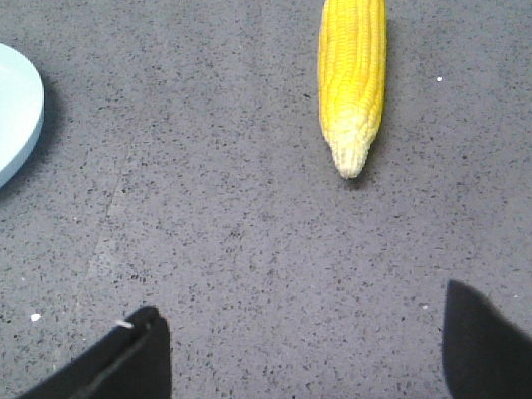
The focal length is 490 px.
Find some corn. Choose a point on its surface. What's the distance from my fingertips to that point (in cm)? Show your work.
Where the fingertips would meet: at (312, 338), depth ~ 11.7 cm
Corn: at (353, 23), depth ~ 36.2 cm
Forward = object depth - fingertip depth = 36.2 - 11.7 = 24.5 cm
Right of the fingertips ~ 3.6 cm
Down from the fingertips ~ -16.2 cm
Straight-line distance = sqrt(forward**2 + right**2 + down**2) = sqrt(24.5**2 + 3.6**2 + (-16.2)**2) = 29.6 cm
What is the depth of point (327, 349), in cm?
27.0
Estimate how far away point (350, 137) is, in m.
0.316
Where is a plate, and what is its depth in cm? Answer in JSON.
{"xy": [12, 82], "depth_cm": 37.4}
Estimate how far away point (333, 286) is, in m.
0.291
